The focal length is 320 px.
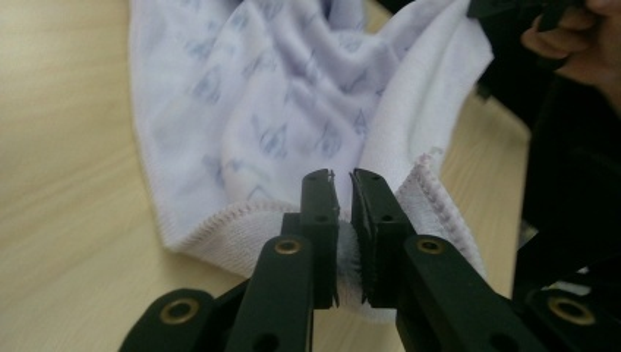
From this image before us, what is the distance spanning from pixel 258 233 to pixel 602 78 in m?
0.360

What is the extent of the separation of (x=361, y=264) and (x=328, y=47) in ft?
0.663

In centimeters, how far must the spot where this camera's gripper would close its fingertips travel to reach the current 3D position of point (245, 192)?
5.5

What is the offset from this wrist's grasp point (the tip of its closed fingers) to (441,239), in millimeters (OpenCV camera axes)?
(20, 7, -42)

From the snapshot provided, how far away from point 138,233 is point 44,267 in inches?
1.31

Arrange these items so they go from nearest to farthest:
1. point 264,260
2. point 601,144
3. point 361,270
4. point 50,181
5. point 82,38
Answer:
point 264,260, point 361,270, point 50,181, point 82,38, point 601,144

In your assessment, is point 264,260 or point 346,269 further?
point 346,269

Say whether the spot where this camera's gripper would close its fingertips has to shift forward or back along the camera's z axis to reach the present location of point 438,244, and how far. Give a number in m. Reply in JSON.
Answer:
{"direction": "back", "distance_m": 0.044}

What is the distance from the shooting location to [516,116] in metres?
0.479

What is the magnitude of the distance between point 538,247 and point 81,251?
0.564 meters

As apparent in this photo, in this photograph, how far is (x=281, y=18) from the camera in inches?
9.89

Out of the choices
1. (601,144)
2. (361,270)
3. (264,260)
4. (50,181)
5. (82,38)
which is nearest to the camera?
(264,260)

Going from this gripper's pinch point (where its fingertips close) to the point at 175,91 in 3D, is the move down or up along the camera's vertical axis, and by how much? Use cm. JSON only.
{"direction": "up", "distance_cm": 5.8}

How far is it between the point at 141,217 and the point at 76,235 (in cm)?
2.5

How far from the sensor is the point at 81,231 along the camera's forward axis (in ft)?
0.430

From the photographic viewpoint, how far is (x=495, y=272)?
23.4cm

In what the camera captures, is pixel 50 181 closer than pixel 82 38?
Yes

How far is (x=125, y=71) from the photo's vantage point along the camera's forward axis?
0.628ft

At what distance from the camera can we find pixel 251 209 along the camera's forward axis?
100 mm

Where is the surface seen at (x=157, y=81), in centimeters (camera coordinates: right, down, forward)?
(-9.1, -5.6, 18.8)

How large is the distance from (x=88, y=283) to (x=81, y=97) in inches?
4.02

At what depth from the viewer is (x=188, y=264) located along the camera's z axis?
0.140 meters

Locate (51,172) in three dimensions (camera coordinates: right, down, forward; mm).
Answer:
(-114, -2, 139)

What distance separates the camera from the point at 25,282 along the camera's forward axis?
4.49 inches

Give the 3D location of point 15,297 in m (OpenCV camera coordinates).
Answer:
(-0.103, 0.042, 0.111)

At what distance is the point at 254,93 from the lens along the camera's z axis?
0.657 feet

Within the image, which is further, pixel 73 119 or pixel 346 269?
pixel 73 119
